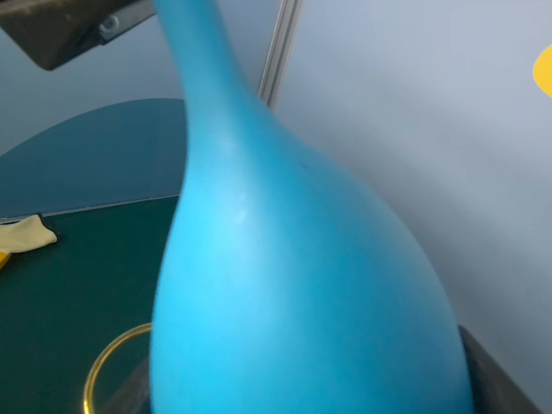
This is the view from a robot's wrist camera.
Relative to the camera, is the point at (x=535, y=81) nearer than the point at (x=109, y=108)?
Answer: Yep.
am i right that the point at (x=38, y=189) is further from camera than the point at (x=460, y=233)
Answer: Yep.
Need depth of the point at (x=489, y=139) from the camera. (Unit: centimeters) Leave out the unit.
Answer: 42.5
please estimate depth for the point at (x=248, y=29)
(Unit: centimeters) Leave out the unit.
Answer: 70.8
